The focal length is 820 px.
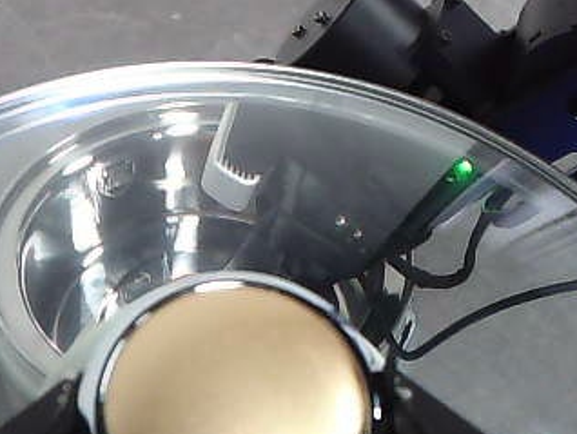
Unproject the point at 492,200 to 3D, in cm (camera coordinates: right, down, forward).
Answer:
(5.1, -0.4, 21.2)

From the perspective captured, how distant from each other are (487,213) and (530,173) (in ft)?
0.050

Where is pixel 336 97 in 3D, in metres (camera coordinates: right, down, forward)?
(0.012, -0.031, 0.212)

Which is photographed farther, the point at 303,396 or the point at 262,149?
the point at 262,149

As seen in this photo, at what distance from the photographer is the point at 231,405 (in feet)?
0.358

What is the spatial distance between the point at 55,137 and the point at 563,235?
0.405ft

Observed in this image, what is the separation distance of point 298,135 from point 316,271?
3.7cm

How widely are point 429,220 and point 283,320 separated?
4.34 inches

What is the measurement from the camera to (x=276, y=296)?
120 mm

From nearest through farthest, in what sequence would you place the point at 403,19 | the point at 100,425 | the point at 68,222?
the point at 100,425
the point at 68,222
the point at 403,19

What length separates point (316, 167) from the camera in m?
0.213

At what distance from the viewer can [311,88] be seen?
0.210m

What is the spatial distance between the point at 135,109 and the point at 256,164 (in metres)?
0.034

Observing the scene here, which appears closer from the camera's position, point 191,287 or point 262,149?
point 191,287

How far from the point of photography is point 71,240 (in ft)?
0.631

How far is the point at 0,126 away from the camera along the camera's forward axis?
0.187 m

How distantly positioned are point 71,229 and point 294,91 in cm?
6.5

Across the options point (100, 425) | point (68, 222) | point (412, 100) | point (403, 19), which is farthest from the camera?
point (403, 19)

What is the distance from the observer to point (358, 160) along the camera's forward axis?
21.4 cm

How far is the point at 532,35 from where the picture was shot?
38.1 centimetres

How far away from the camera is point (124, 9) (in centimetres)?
83.0

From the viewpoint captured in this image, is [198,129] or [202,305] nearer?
[202,305]

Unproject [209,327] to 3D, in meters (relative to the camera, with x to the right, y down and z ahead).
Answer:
(-0.011, 0.016, 0.116)
